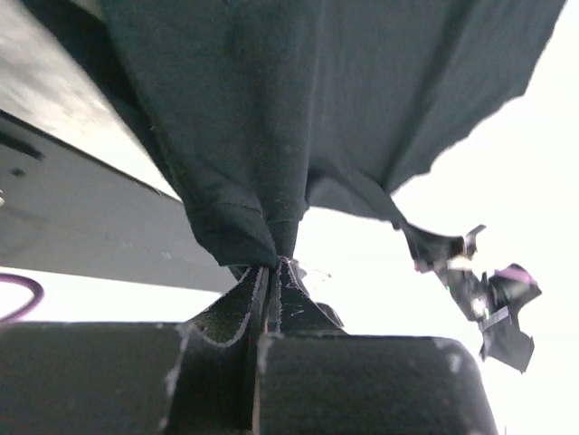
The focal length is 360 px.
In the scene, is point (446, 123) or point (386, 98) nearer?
point (386, 98)

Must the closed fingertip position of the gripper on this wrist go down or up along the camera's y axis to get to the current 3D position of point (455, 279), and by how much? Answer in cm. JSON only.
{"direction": "down", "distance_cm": 8.0}

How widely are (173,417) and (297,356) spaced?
0.56 inches

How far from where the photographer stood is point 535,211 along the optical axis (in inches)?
32.52

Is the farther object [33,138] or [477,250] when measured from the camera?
[477,250]

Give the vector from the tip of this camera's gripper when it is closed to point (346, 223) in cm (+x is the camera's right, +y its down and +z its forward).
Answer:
(11.9, -1.1, 54.5)

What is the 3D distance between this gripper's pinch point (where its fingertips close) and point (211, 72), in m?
0.136

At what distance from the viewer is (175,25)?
19.7cm

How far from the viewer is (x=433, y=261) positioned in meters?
0.581

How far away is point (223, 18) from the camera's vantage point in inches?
8.13

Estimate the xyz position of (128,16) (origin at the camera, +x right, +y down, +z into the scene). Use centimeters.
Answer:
(-8.4, -10.6, 18.3)

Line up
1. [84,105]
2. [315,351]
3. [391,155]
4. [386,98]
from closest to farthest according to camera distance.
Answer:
1. [315,351]
2. [84,105]
3. [386,98]
4. [391,155]

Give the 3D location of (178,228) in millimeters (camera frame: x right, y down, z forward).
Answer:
(-117, 10, 379)

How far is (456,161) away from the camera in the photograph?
2.461 feet

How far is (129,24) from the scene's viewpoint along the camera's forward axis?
0.185m

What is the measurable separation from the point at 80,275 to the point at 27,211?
0.362 feet

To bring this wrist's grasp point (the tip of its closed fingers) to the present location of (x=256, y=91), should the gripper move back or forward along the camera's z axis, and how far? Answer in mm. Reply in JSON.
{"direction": "forward", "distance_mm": 83}

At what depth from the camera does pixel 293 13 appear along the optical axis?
0.223m

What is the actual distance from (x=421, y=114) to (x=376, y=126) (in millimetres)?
68

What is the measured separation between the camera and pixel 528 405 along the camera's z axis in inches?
28.72

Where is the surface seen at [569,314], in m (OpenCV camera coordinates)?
(0.607, 0.205, 0.755)

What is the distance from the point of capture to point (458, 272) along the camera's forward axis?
57.6cm

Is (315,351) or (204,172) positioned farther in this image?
(204,172)

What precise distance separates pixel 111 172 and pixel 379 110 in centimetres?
30.0

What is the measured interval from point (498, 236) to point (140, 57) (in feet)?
2.907

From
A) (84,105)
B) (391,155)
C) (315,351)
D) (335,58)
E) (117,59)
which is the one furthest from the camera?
(391,155)

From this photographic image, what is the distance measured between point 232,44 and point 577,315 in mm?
900
